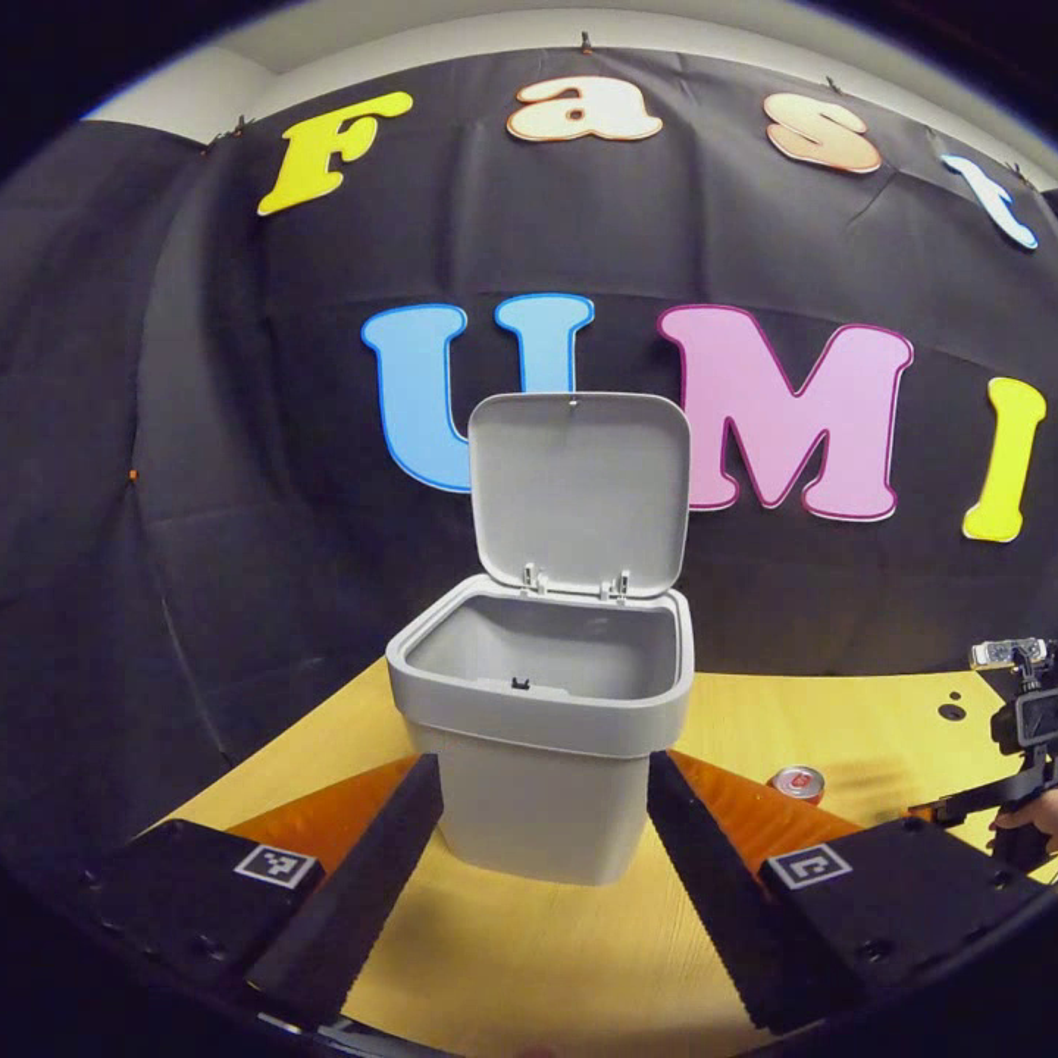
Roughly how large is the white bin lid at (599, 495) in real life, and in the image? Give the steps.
True size ~ 19.6 cm
Opposite edges: (470, 495), (688, 495)
Apparent size = 688 - 470 = 218 px
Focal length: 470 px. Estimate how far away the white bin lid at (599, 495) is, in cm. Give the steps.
Distance = focal length * true size / apparent size = 470 * 19.6 / 218 = 42.3 cm
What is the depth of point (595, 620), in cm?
45.3
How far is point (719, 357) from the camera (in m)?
0.520
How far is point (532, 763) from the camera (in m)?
0.269
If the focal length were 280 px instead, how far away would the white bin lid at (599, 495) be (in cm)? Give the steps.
Distance = focal length * true size / apparent size = 280 * 19.6 / 218 = 25.2 cm
